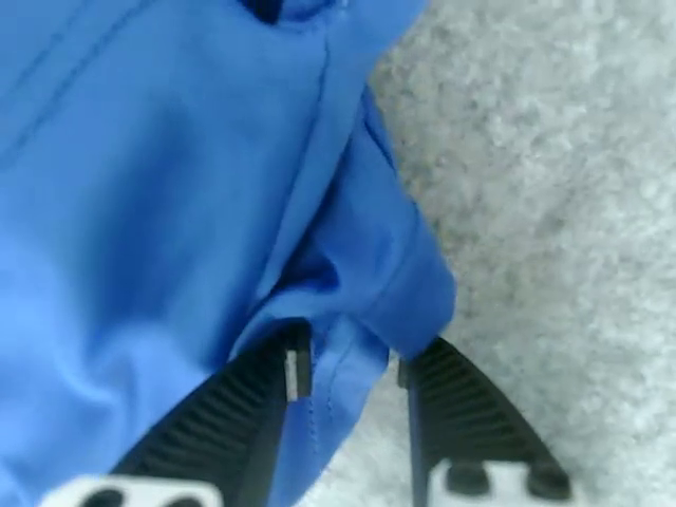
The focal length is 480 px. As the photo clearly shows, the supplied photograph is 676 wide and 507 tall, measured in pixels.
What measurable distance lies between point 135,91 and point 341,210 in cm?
5.4

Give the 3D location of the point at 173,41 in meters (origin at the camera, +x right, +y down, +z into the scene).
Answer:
(-0.036, -0.047, 0.105)

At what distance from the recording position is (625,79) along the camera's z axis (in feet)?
0.311

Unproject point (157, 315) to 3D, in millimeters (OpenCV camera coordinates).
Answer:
(-46, 16, 124)

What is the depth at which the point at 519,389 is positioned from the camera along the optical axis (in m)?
0.126

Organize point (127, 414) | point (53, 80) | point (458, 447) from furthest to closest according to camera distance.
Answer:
point (127, 414)
point (53, 80)
point (458, 447)

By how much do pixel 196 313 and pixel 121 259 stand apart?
23mm

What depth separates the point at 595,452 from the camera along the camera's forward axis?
13.3 cm

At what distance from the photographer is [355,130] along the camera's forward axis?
0.106 metres

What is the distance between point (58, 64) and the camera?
0.355ft

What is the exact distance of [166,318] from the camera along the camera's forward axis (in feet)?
0.405

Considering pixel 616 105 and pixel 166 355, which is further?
pixel 166 355

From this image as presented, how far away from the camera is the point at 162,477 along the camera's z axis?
78 mm

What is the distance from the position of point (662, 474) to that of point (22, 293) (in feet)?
0.599

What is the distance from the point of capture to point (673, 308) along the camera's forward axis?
0.379ft

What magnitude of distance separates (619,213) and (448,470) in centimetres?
6.8

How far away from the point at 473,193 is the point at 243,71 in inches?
2.24

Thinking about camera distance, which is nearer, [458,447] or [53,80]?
[458,447]

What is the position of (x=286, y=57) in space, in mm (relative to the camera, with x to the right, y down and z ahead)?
(-11, -42, 102)

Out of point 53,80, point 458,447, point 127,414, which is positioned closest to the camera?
point 458,447

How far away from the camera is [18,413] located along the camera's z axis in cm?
13.7

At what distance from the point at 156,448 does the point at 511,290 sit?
3.28 inches

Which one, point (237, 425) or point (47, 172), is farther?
point (47, 172)
